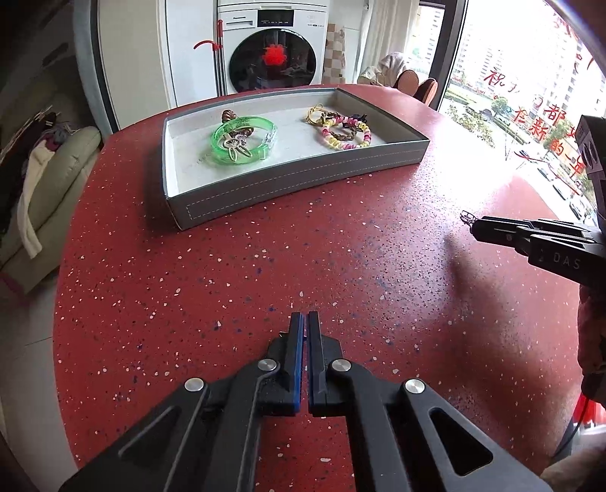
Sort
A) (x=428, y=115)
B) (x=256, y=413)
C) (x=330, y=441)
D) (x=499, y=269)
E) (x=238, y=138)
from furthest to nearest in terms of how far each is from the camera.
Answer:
(x=428, y=115), (x=238, y=138), (x=499, y=269), (x=330, y=441), (x=256, y=413)

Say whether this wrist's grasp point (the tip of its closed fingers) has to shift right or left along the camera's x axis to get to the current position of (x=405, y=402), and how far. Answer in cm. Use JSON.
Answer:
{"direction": "right", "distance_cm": 3.1}

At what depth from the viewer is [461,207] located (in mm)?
218

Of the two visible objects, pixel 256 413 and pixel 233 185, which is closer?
pixel 256 413

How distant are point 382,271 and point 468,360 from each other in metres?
0.095

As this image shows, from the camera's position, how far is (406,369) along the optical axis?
123 mm

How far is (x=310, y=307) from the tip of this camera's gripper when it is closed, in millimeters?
14

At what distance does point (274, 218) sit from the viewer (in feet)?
0.608

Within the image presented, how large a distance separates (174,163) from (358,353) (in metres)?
0.267

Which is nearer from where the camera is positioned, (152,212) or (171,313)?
(171,313)

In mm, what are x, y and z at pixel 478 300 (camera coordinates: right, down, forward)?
(143, 34, 152)

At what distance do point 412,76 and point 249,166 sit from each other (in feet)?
3.299

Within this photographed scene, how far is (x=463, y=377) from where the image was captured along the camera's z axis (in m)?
0.118

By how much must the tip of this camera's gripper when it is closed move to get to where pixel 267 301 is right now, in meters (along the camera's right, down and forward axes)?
(-0.024, -0.008, 0.014)

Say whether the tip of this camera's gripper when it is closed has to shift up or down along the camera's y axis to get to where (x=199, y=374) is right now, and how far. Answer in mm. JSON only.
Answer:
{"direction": "down", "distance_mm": 34}

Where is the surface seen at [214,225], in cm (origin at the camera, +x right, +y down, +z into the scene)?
(-7.3, -2.7, 17.8)

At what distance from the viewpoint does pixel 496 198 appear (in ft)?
0.797

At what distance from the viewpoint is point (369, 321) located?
0.462 feet

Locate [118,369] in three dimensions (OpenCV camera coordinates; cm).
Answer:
(-12.7, 7.5, 10.7)

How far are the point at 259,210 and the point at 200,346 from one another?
0.116 metres

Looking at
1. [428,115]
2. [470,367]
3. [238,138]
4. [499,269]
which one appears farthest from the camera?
[428,115]

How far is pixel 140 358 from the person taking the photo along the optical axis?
0.376ft

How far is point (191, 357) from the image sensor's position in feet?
0.394

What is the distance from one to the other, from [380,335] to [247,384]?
0.316ft

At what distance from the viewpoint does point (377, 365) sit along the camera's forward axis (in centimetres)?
12.4

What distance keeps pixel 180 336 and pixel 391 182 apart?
0.236m

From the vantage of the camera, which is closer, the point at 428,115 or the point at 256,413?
the point at 256,413
